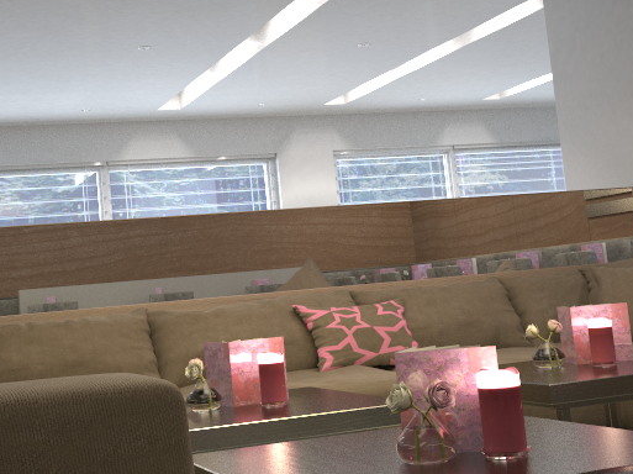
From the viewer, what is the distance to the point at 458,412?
1734mm

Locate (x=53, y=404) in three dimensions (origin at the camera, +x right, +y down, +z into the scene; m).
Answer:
(-0.20, 0.13, 0.81)

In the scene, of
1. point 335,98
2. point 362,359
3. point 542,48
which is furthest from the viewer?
point 335,98

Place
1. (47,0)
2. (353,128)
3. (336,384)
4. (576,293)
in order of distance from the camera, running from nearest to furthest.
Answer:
(336,384) < (576,293) < (47,0) < (353,128)

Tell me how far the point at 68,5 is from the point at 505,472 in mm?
5420

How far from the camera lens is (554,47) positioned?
20.6 ft

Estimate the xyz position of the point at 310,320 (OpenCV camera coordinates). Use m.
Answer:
(-0.02, 0.29, 3.90)

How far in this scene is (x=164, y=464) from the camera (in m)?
0.83

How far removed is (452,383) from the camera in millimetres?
1737

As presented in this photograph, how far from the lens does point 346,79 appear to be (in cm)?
964

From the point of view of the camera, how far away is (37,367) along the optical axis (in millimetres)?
3540

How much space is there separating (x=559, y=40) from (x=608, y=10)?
1.49ft

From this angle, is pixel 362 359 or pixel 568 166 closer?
pixel 362 359

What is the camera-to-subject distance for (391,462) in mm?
1689

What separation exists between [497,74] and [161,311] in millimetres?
6902

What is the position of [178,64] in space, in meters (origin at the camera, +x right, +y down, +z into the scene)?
(-1.07, -1.33, 8.32)

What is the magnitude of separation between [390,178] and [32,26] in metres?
5.80

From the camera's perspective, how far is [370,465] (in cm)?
167

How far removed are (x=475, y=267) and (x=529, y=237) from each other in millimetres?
294

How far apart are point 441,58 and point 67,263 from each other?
5.76 metres

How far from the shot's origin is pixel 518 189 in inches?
492

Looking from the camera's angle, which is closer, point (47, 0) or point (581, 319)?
point (581, 319)

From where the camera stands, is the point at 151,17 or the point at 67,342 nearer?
the point at 67,342
